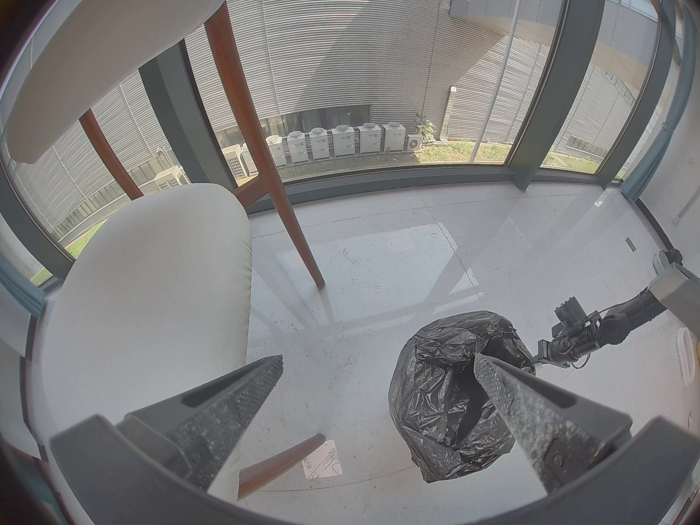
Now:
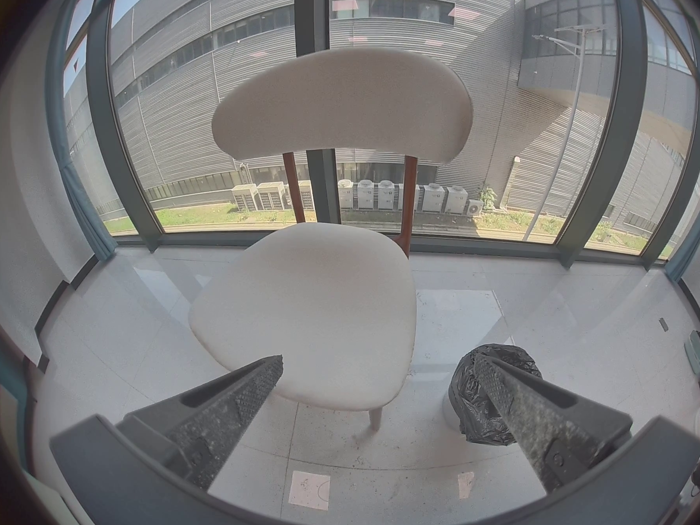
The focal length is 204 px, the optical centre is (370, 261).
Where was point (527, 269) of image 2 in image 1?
[479, 196]
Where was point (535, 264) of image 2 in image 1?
[486, 189]
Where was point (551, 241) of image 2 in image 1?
[500, 163]
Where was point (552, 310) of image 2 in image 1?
[515, 240]
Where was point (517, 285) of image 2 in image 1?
[470, 216]
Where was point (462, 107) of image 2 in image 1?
moved
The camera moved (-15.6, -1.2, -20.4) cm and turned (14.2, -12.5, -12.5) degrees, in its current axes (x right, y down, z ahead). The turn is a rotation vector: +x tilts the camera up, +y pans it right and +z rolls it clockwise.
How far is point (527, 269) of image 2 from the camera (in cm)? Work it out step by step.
Match in image 1: (479, 196)
Lens distortion: too large to triangulate
Estimated depth: about 98.3 cm
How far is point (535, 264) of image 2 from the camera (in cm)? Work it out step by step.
Match in image 1: (486, 189)
Lens distortion: too large to triangulate
Estimated depth: about 101.5 cm
